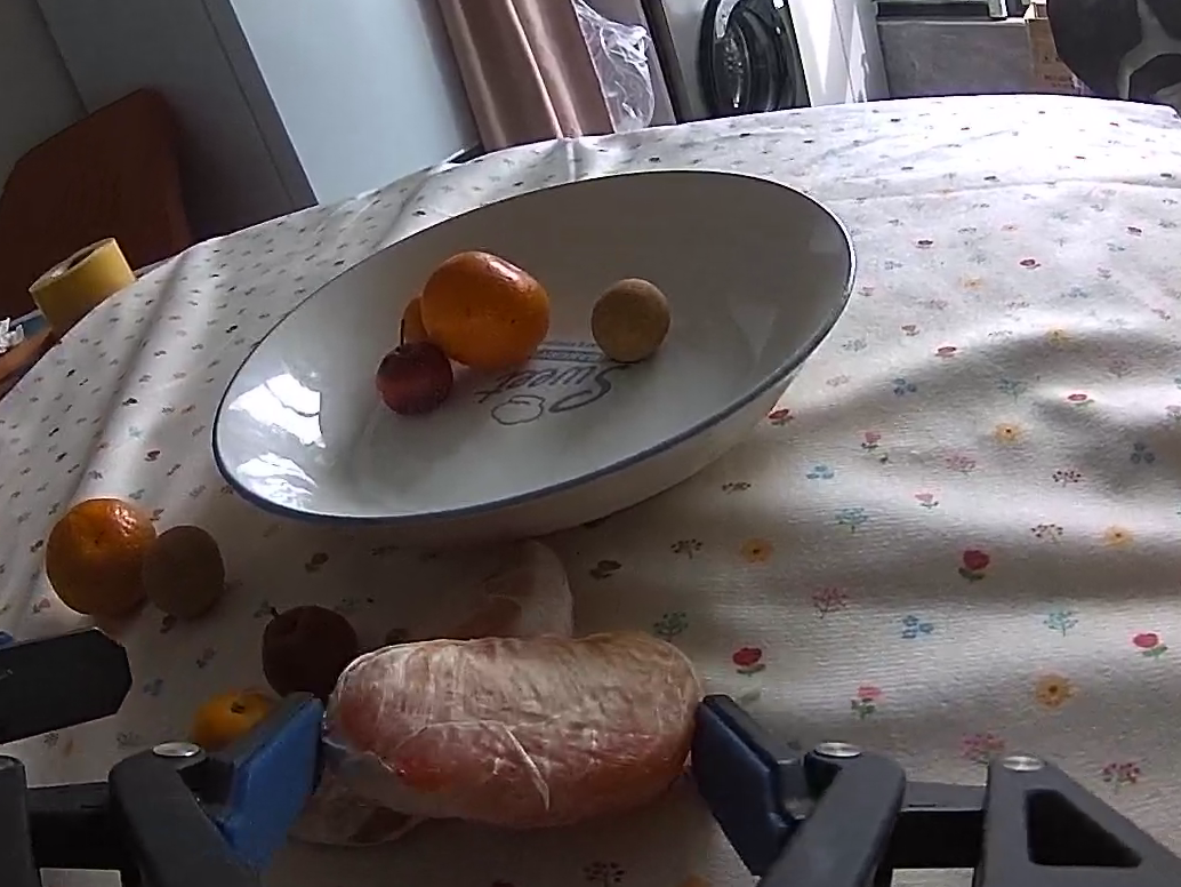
For which would a laser rangefinder at the camera measure a longer light flight time: the small red fruit at (414, 377) or the peeled pomelo segment?
the small red fruit
Suppose we store range-from-camera for the peeled pomelo segment and the small red fruit at (414, 377). Which gets the maximum of the two ranges, the small red fruit at (414, 377) or the peeled pomelo segment?
the small red fruit
After a quarter turn to the right, which edge would the white bowl at (774, 390) be closer to, the top or bottom?
bottom
